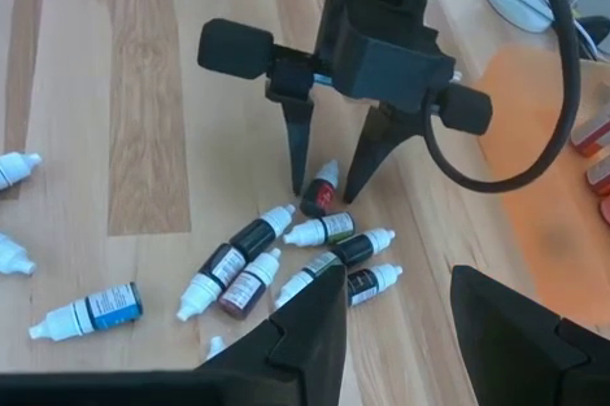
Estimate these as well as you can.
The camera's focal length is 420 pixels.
Ignore everything else; how wide is the small vial near (108, 308)? Report lengths in cm. Answer in a sentence.
Answer:
From the image, the width of the small vial near (108, 308) is estimated at 1.8 cm.
What's the depth to the small vial near (108, 308)? Report lengths in cm. Answer in a sentence.
Answer:
The small vial near (108, 308) lies at roughly 21.1 cm from the camera.
